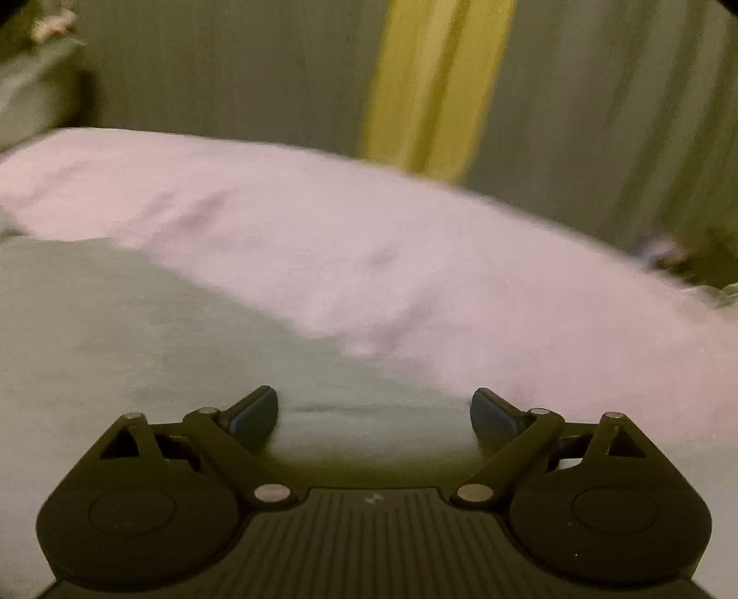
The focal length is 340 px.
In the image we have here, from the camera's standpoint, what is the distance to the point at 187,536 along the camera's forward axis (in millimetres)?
41

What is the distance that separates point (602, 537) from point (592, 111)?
116.0cm

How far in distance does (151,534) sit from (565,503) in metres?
0.072

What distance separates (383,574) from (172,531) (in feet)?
0.113

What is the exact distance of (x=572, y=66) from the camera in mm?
664

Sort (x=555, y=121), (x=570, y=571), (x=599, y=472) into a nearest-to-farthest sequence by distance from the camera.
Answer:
(x=570, y=571), (x=599, y=472), (x=555, y=121)

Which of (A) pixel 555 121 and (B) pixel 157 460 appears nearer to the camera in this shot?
(B) pixel 157 460

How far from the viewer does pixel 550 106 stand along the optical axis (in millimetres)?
777

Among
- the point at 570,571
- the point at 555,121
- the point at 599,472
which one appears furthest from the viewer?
the point at 555,121

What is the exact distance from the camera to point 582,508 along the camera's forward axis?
45 millimetres

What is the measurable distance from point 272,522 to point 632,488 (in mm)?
69

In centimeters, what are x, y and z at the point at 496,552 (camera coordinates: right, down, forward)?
(2.0, 3.7, 4.1)

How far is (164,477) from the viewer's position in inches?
2.13

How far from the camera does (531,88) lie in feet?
2.495

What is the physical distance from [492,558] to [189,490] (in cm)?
5.4

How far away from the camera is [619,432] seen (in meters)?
0.070

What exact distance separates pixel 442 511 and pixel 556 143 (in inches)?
44.82

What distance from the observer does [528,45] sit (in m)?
0.672

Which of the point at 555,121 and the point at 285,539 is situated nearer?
the point at 285,539

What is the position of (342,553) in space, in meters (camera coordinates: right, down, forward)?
(-0.003, 0.036, 0.043)

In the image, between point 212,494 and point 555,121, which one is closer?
point 212,494

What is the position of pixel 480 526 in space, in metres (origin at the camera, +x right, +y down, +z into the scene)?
(0.019, 0.036, 0.047)

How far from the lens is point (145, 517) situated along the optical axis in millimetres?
43
